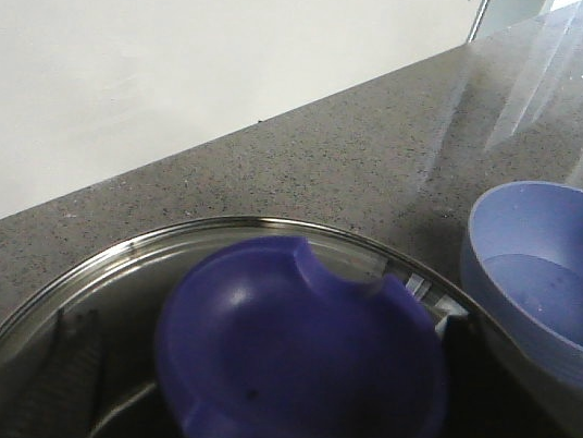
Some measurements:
[request] hey which is further back, pixel 319,39 or pixel 29,111
[reply] pixel 319,39
[request] How far are pixel 516,435 and pixel 319,39 from each other in centimeters? Number only.
[reply] 45.9
[request] How far is pixel 408,31 from me, looking through this camera in centimeters? Number only.
[reply] 59.5
[request] What's the depth to pixel 111,293 in centimeters? Number only.
[reply] 18.7
[request] In three-dimensional space, how far apart are pixel 111,293 and pixel 408,31 in centimeters? Number only.
[reply] 50.9
[request] Quick check: how far is pixel 29,111 from pixel 340,194 in centimeters? Number only.
[reply] 24.4
